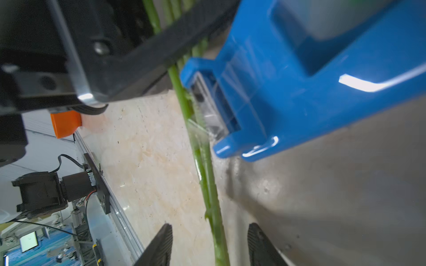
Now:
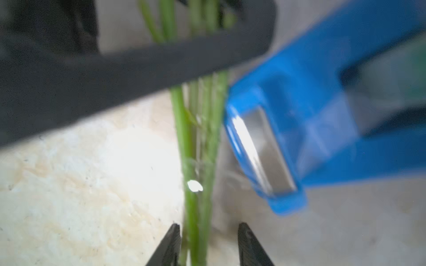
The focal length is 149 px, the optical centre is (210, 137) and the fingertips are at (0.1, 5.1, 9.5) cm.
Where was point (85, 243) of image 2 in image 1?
[170, 204]
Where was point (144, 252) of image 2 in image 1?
[202, 216]
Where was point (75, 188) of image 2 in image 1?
[162, 163]
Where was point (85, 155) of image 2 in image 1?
[165, 138]
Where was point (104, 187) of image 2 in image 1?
[176, 161]
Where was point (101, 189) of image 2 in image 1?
[174, 163]
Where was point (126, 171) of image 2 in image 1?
[186, 146]
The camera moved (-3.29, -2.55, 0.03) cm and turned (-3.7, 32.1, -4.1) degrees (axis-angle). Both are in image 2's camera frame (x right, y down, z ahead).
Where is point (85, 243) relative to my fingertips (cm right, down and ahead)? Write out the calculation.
Same point in image 1: (170, 204)
Lens distortion: small
Corrected for the turn = (170, 204) rotated by (3.7, -32.1, 4.1) degrees = (46, 210)
Disparity in x = 46 - 85 = -39 px
Pixels from centre = 46 - 210 = -164 px
Depth = (focal length × move right - pixels from centre × move ahead) / disparity = (149 × (-3.29) - (-164) × 0.03) / (-39) = (-490.21 - (-4.92)) / (-39) = -485.29 / (-39) = 12.4 cm
Right of the camera ≈ -10.5 cm
Down from the camera ≈ 8.2 cm
Offset = (right, down, depth) - fingertips = (-10.5, 8.2, 12.4) - (0.1, 5.1, 9.5) = (-10.6, 3.1, 2.9) cm
Would the fingertips close on that exact spot? no
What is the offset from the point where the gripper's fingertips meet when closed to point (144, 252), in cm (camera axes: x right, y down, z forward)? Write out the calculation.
Same point in image 1: (202, 216)
Lens distortion: small
Corrected for the turn = (202, 216) rotated by (3.7, -32.1, 4.1) degrees = (100, 216)
Disparity in x = 100 - 144 = -44 px
Pixels from centre = 100 - 210 = -110 px
Depth = (focal length × move right - pixels from centre × move ahead) / disparity = (149 × (-3.29) - (-110) × 0.03) / (-44) = (-490.21 - (-3.3)) / (-44) = -486.91 / (-44) = 11.1 cm
Right of the camera ≈ -4.9 cm
Down from the camera ≈ 8.0 cm
Offset = (right, down, depth) - fingertips = (-4.9, 8.0, 11.1) - (0.1, 5.1, 9.5) = (-5.0, 2.9, 1.6) cm
Would the fingertips close on that exact spot? no
